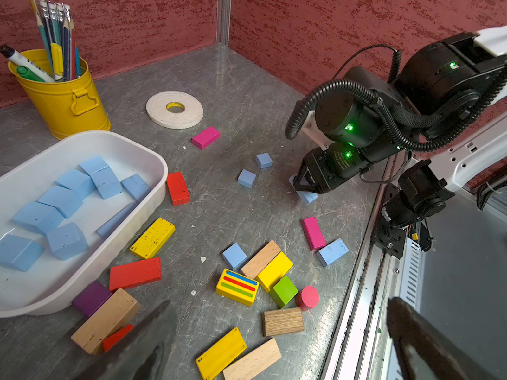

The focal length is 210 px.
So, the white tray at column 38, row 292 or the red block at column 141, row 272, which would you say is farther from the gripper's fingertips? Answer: white tray
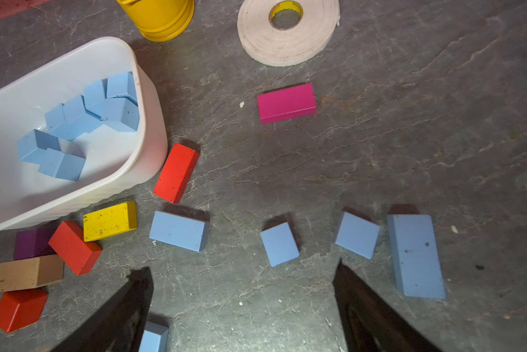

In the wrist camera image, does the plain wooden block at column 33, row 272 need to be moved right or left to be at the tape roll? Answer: right
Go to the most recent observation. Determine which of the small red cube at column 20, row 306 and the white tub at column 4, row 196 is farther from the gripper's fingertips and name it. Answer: white tub
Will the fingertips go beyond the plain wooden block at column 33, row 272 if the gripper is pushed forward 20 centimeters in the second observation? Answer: yes
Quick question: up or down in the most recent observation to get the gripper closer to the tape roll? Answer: up
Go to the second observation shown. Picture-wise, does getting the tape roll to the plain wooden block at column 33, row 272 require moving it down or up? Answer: down
